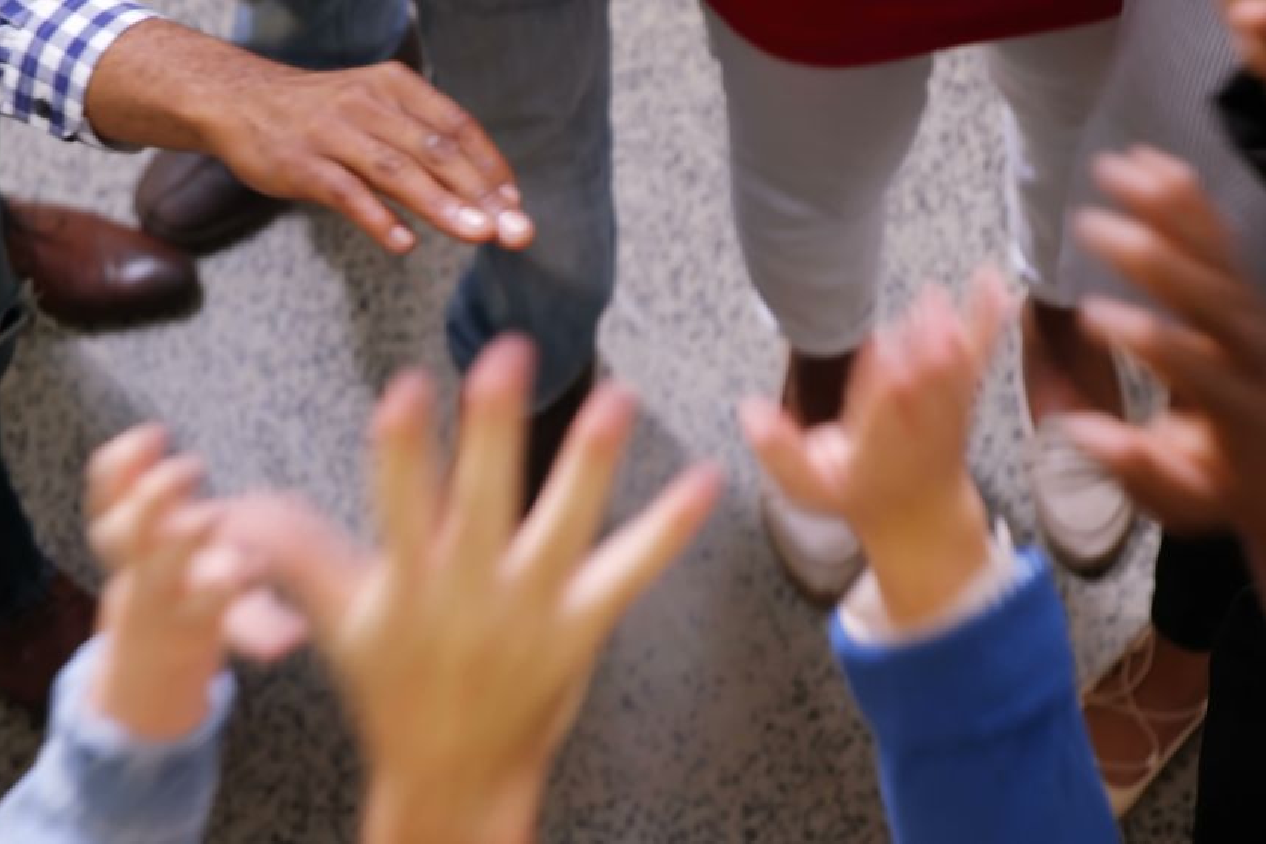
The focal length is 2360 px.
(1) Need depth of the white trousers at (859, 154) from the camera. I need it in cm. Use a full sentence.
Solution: The estimated depth of the white trousers at (859, 154) from the camera is 196.5 cm.
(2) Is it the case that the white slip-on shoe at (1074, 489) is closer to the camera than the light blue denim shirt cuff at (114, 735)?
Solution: no
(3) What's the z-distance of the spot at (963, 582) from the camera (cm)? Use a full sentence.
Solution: The spot at (963, 582) lies at roughly 133.0 cm from the camera.
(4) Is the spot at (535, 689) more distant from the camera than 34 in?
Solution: yes
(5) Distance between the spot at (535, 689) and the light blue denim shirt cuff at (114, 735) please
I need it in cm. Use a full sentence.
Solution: The vector from the spot at (535, 689) to the light blue denim shirt cuff at (114, 735) has a length of 24.1 cm.
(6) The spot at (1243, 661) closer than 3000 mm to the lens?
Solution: yes
